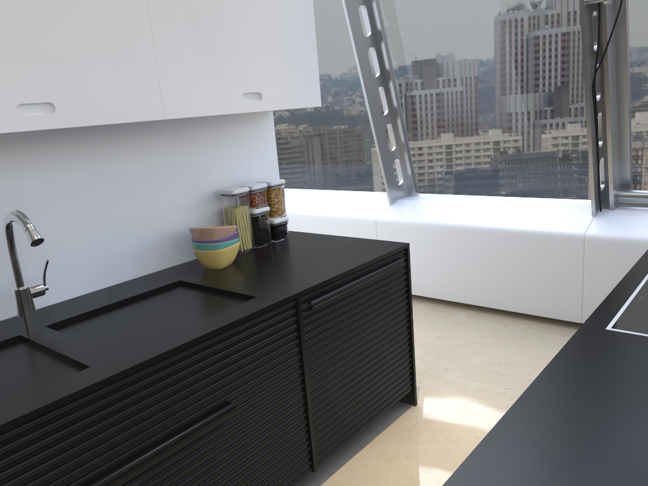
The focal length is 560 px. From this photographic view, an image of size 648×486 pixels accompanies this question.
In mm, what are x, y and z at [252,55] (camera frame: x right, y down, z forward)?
(-312, -814, 2435)

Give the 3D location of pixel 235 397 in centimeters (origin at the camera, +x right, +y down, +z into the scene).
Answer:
(-30, 53, 191)

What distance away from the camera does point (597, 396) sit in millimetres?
1224

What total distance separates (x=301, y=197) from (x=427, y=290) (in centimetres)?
159

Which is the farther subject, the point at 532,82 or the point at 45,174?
the point at 532,82

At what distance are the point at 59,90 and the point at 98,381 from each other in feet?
3.14

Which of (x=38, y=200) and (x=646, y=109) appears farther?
(x=646, y=109)

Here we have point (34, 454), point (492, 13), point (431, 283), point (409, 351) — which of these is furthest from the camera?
point (431, 283)

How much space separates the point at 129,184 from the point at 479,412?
1964 millimetres

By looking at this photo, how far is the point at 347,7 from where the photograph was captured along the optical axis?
387cm

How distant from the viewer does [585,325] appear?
1590 millimetres

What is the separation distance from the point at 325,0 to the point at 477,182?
5.94ft

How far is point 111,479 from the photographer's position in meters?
1.54

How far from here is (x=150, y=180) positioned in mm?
2494

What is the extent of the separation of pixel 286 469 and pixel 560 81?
2.88 metres

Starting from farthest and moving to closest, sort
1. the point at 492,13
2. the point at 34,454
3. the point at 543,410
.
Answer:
the point at 492,13, the point at 34,454, the point at 543,410

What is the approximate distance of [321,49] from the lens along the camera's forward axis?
14.9 feet

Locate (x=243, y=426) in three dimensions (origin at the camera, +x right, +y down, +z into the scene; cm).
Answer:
(-28, 64, 195)

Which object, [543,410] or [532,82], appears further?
[532,82]

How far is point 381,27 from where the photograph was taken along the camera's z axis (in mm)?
4102

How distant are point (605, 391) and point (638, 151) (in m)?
2.77

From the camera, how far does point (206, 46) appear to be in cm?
225

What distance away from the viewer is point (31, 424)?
1.38m
